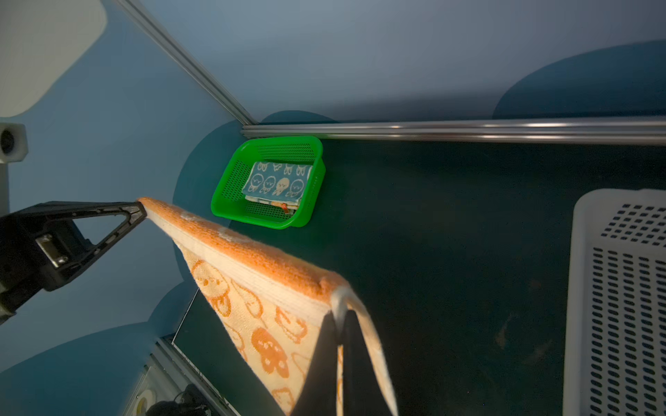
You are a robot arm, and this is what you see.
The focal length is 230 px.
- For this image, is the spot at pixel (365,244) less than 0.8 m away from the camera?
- Yes
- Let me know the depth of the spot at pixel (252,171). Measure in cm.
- ~81.2 cm
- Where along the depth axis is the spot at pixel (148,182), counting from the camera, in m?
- ~0.673 m
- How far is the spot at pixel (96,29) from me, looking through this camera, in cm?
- ~54.4 cm
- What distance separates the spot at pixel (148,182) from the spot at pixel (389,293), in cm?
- ~71.5 cm
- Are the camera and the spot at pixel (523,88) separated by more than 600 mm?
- No
